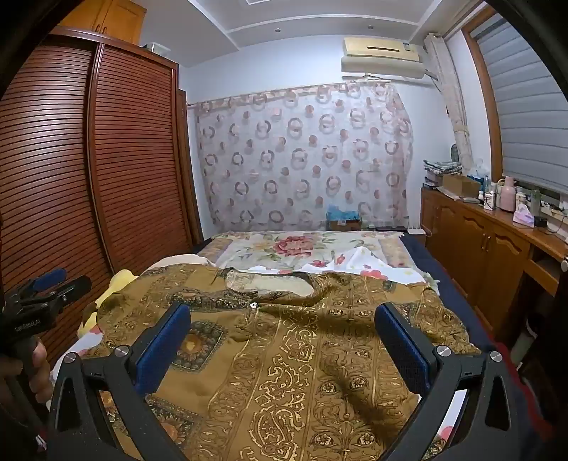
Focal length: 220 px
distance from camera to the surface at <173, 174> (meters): 1.27
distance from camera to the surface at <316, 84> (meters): 1.77
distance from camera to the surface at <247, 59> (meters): 1.76
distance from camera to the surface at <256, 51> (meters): 1.71
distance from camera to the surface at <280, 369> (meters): 0.25
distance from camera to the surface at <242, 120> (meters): 2.01
